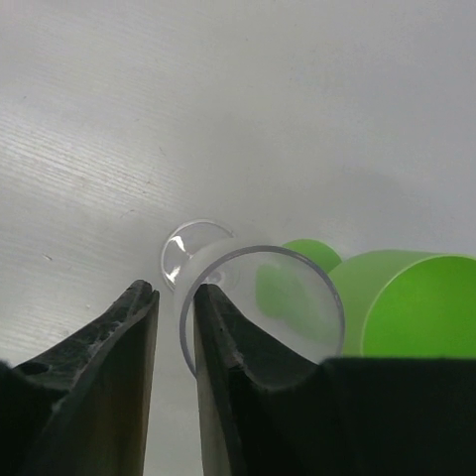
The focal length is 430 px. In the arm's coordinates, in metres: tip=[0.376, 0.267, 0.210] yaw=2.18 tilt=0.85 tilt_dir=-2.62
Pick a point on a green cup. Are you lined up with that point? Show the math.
Green cup: pixel (430, 302)
Spot straight below the gripper: (152, 253)
Error right in the picture: about 0.155 m
Error up in the picture: about -0.021 m
Picture right, in the arm's axes = (cos(yaw), sin(yaw)) = (cos(2.18), sin(2.18)) = (-0.572, 0.820)
Picture up, in the arm's axes = (-sin(yaw), cos(yaw)) = (-0.820, -0.572)
Move = error right * picture right + error up * picture up = 0.155 * (-0.572, 0.820) + (-0.021) * (-0.820, -0.572) = (-0.071, 0.139) m
Goal = tip + move = (0.376, 0.267) + (-0.071, 0.139) = (0.305, 0.406) m
Length of the move = sqrt((-0.071)^2 + 0.139^2) = 0.156 m
Lined up (within 0.02 m)? 0.156 >= 0.02, so no
